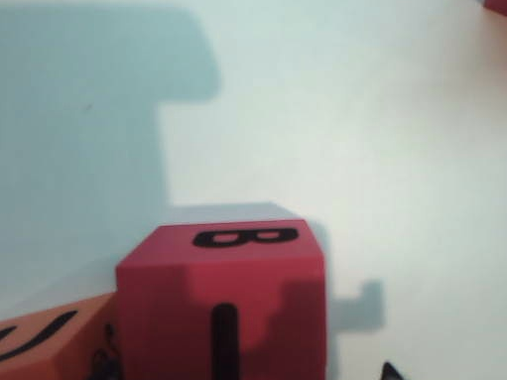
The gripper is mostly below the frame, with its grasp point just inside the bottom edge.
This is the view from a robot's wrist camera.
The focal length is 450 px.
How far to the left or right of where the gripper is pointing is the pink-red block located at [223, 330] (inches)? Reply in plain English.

Approximately 0.3 in to the left.

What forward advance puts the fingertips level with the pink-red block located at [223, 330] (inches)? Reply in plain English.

0.6 in ahead.

